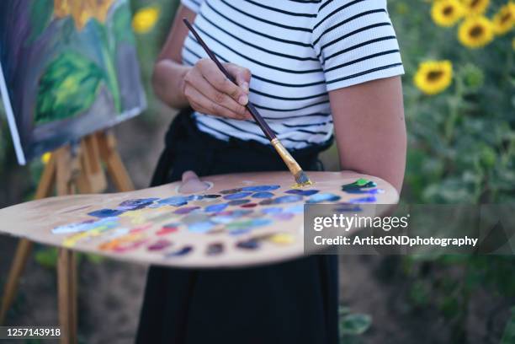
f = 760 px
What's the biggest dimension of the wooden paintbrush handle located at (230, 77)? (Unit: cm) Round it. 19 centimeters
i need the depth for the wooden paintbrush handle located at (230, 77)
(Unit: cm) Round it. 97 centimeters
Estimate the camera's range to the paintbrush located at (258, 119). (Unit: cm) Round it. 96 centimeters
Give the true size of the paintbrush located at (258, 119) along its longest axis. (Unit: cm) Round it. 26 centimeters
